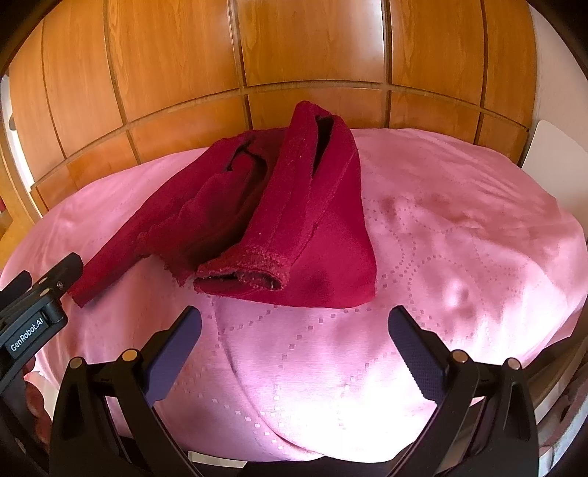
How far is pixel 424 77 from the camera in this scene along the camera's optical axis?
41.9 cm

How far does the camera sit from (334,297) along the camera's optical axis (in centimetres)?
17.3

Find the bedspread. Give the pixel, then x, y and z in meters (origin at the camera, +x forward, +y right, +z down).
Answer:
(459,239), at (0.235, 0.214, -0.007)

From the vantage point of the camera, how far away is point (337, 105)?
0.524 metres

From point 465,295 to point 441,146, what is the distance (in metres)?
0.510

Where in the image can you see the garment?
[294, 220]

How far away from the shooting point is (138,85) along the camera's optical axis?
41.8cm

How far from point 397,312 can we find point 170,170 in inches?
22.70

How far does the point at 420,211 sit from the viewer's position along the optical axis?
0.913ft

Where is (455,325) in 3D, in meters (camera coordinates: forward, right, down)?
(0.164, 0.152, 0.076)

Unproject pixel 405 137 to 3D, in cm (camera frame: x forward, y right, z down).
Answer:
(51.0, 30.3, -28.7)

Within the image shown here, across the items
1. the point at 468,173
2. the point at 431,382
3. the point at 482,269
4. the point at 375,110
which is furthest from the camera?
the point at 375,110

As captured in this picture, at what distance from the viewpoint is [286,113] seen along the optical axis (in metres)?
0.542

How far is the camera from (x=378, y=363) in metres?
0.152

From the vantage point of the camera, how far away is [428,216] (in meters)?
0.271

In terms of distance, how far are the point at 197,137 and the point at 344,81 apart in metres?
0.441

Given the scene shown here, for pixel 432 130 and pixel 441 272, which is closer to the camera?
pixel 441 272

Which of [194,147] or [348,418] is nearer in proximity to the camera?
[348,418]

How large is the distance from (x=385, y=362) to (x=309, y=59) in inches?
24.16
